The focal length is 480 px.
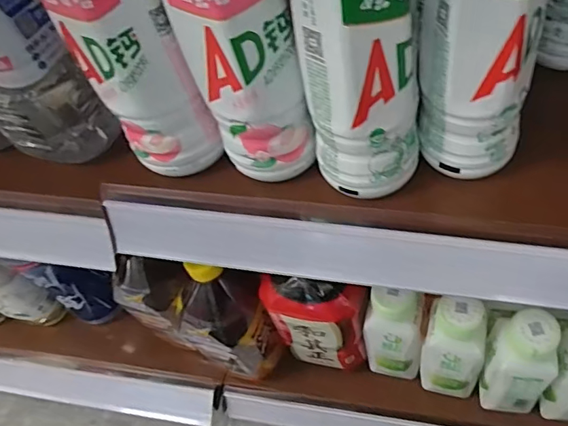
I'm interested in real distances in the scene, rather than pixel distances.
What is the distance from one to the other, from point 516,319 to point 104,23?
1.144 feet

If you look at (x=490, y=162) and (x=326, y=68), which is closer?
(x=326, y=68)

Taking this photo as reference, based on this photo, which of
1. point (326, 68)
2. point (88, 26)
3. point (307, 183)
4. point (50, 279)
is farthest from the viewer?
point (50, 279)

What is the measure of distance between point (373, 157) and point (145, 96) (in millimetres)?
134

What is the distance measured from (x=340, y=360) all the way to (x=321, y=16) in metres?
0.39

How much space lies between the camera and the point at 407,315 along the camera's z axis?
0.42 meters

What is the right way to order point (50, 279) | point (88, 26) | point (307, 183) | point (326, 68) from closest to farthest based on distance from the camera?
point (326, 68) < point (88, 26) < point (307, 183) < point (50, 279)

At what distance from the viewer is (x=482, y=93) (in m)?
0.24

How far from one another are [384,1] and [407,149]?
10.0cm

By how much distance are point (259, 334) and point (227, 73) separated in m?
0.30

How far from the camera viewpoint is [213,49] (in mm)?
251

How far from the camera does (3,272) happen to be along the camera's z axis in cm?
59.3

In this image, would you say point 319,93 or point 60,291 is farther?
point 60,291

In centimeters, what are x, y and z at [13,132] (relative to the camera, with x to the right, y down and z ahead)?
(-20.0, -6.3, 41.5)

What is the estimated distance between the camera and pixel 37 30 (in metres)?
0.34

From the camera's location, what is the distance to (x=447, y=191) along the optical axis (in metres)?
0.33

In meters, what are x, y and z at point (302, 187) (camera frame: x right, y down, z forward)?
(0.016, -0.019, 0.344)

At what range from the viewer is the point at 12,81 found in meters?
0.35

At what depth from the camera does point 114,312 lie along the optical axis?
2.180 ft

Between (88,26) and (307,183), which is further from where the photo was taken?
(307,183)

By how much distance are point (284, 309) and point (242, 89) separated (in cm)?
23.7

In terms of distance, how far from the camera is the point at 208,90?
10.97 inches

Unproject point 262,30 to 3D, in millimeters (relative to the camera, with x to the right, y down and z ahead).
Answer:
(-8, -91, 243)
